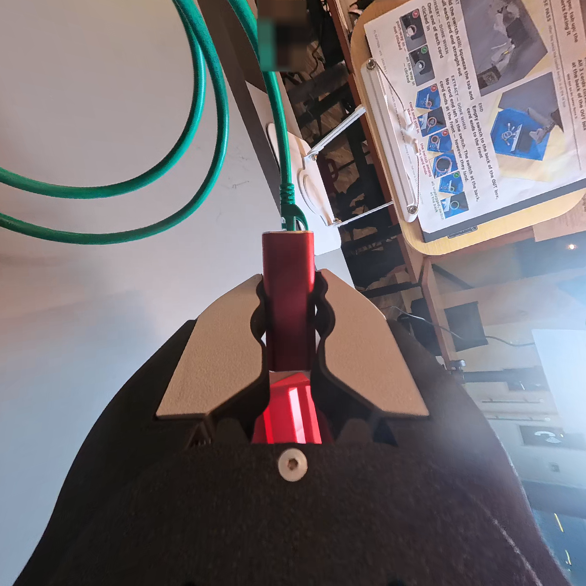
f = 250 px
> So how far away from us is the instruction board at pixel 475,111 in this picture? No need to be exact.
13 inches from the camera.
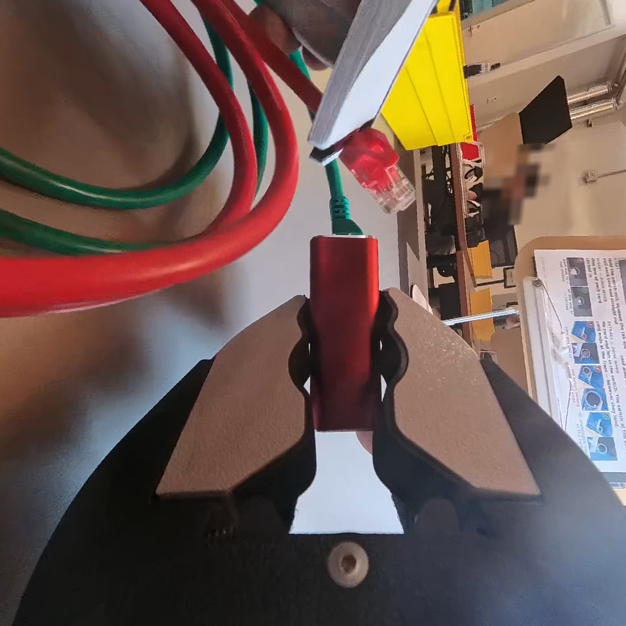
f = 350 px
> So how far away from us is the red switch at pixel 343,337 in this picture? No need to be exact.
4 inches from the camera.
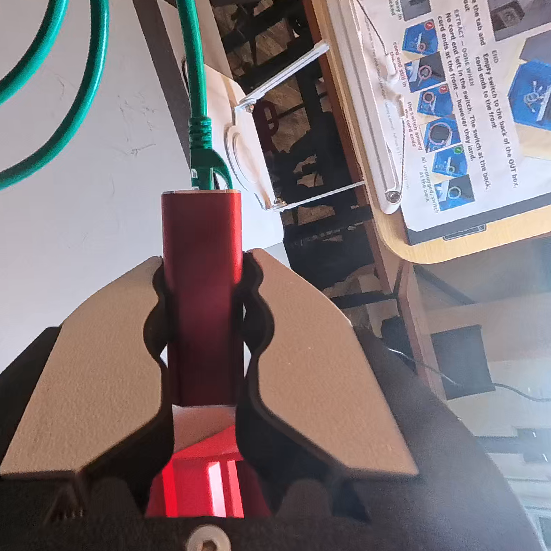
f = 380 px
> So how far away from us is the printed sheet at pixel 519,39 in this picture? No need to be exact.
15 inches from the camera.
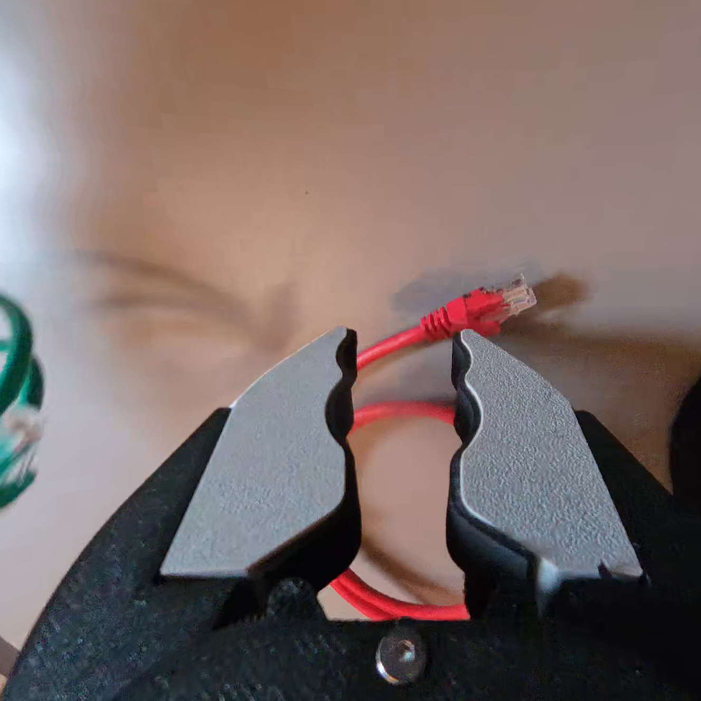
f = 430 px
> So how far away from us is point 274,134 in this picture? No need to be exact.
6 inches from the camera.
